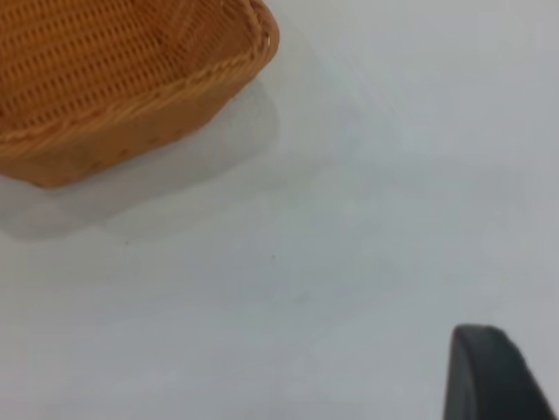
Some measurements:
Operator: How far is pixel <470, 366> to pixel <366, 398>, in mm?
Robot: 329
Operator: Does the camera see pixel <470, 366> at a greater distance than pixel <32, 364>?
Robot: No.
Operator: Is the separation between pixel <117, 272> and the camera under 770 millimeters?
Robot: Yes.
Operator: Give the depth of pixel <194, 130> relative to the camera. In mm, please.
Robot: 499
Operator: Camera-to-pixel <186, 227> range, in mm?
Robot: 470
